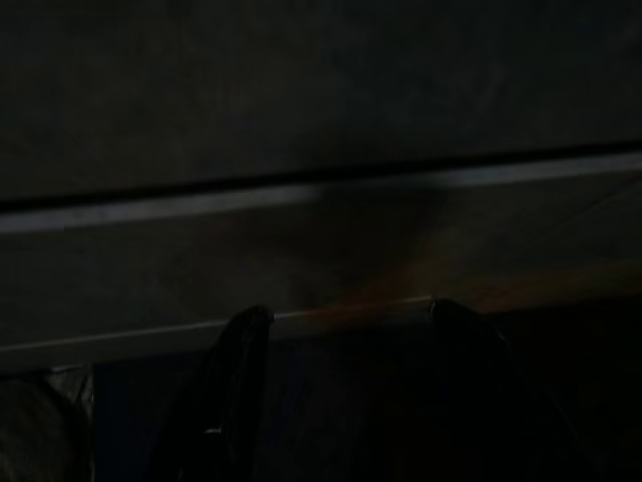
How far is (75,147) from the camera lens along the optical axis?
3.66 inches

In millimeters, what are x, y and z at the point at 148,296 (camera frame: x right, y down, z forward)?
(-84, 27, 186)

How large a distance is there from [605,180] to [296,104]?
125 millimetres

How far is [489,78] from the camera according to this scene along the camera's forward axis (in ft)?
0.290

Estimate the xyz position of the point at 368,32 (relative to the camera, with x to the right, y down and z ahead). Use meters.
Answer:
(0.007, -0.037, 0.073)

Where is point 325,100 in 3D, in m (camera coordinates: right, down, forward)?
(-0.001, -0.030, 0.089)

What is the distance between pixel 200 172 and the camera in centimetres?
11.0

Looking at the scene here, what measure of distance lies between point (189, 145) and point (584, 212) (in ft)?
0.579

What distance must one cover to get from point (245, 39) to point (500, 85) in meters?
0.056

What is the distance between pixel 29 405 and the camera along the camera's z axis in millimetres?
573

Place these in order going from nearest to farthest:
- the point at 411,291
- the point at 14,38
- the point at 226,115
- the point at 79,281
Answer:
the point at 14,38 → the point at 226,115 → the point at 79,281 → the point at 411,291

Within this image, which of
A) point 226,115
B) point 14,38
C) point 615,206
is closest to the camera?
point 14,38

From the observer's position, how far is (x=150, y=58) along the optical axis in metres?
0.074

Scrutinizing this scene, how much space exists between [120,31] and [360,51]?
0.139 ft

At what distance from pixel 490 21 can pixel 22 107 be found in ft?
0.301

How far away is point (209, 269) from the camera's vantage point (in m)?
0.188

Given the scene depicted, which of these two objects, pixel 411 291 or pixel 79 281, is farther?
pixel 411 291

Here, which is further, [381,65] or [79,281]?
[79,281]

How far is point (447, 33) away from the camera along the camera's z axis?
0.075 meters

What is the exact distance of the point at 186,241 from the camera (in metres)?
0.153

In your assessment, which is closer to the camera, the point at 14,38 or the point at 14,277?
the point at 14,38

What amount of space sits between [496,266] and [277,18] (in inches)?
7.03

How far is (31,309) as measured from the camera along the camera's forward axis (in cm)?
17.4
